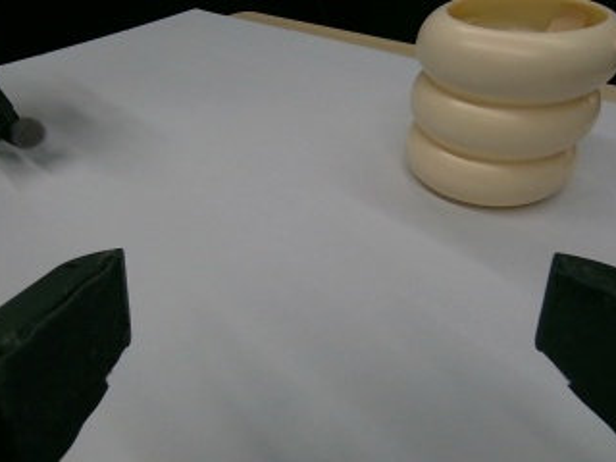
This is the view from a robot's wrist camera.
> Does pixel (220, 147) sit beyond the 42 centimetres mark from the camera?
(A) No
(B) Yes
(A) No
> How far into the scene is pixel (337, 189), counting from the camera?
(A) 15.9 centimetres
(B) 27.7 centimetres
(B) 27.7 centimetres
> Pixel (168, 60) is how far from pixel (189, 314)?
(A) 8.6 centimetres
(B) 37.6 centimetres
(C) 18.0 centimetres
(B) 37.6 centimetres
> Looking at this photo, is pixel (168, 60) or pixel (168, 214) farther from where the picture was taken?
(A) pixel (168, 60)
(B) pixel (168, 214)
(A) pixel (168, 60)
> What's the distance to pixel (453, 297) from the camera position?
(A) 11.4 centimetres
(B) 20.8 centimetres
(B) 20.8 centimetres
